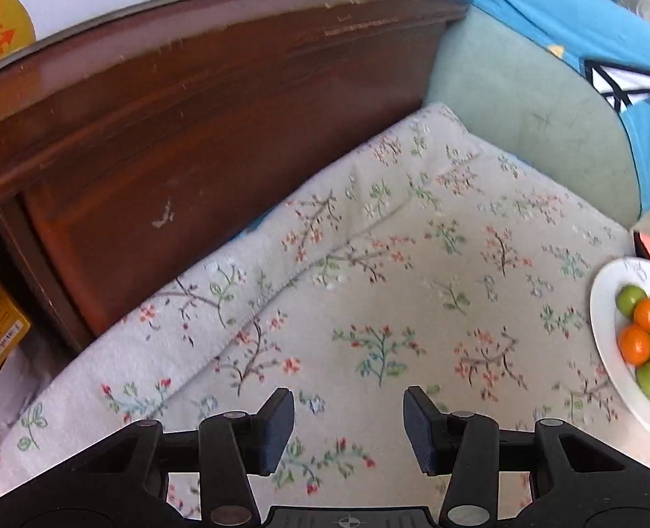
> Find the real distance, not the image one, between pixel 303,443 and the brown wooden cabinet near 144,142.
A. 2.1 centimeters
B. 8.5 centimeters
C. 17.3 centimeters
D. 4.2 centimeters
C. 17.3 centimeters
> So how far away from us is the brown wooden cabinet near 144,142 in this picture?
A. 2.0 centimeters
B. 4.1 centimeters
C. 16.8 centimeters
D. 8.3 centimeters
C. 16.8 centimeters
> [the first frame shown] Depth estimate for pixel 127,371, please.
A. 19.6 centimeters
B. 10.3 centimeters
A. 19.6 centimeters
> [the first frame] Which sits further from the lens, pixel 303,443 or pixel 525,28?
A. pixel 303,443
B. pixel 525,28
B. pixel 525,28
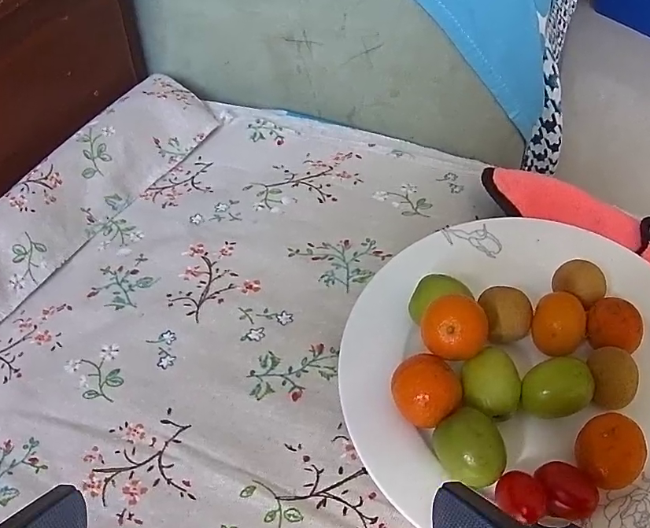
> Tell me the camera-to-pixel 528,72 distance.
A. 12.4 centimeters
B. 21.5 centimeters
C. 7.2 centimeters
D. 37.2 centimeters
D. 37.2 centimeters
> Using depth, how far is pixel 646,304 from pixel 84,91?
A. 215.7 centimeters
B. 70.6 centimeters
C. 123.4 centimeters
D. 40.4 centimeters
D. 40.4 centimeters
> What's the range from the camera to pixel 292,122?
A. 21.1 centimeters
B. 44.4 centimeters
B. 44.4 centimeters
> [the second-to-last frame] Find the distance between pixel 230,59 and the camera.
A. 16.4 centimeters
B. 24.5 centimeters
A. 16.4 centimeters
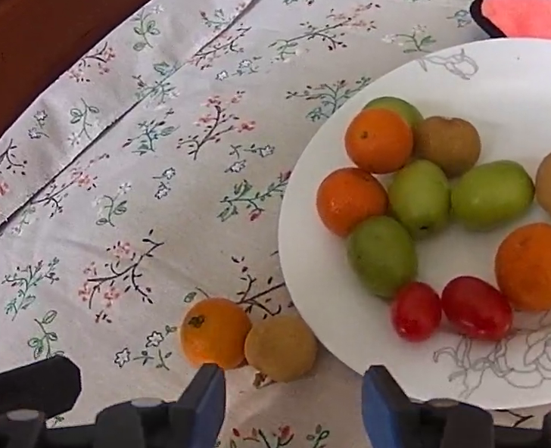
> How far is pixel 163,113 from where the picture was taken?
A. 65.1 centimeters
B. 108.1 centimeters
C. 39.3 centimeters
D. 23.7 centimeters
C. 39.3 centimeters
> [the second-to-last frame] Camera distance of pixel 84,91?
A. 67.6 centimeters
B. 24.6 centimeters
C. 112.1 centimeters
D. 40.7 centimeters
D. 40.7 centimeters
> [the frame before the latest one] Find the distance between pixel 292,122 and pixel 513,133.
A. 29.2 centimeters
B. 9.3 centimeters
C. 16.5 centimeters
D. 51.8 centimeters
C. 16.5 centimeters
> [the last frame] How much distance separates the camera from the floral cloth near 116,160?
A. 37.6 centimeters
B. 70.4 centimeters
A. 37.6 centimeters
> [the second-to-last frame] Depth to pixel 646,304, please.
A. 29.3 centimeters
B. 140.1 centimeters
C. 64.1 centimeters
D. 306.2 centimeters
A. 29.3 centimeters
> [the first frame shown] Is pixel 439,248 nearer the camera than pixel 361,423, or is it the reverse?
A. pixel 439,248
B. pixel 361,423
B. pixel 361,423
